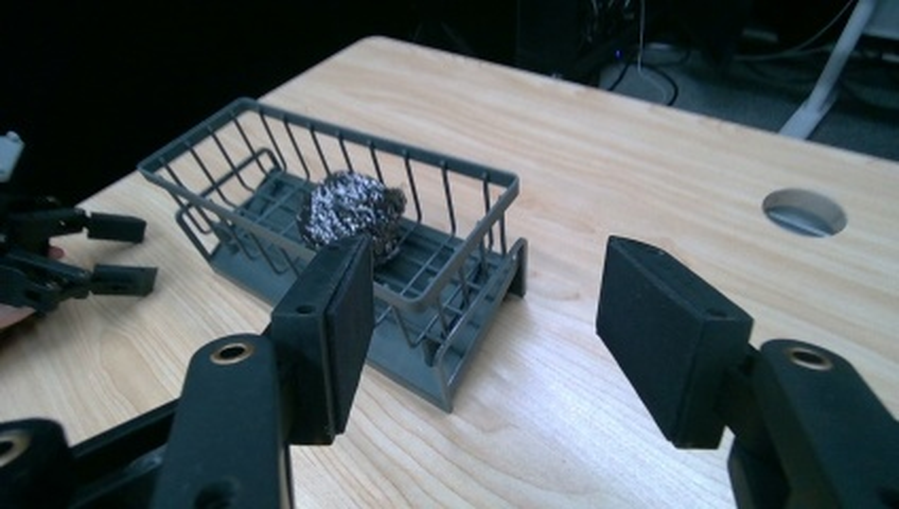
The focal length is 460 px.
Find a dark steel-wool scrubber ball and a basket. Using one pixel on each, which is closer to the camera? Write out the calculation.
Dark steel-wool scrubber ball: at (350, 206), depth ≈ 24.9 cm
Basket: at (429, 293), depth ≈ 19.2 cm
Compare the depths: 19.2 < 24.9
Closer: basket
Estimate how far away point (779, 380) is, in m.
0.060
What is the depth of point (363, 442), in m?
0.257
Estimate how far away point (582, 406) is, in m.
0.253
